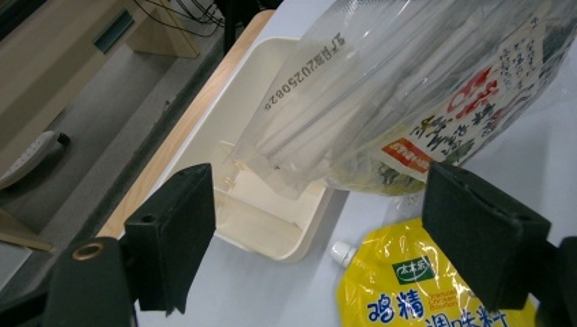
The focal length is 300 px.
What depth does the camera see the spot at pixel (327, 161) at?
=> 13.6 centimetres
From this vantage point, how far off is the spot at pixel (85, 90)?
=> 178.9 centimetres
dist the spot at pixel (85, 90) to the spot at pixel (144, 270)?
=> 216.0 centimetres
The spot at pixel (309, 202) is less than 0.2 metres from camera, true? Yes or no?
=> No
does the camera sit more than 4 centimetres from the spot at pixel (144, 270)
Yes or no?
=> Yes
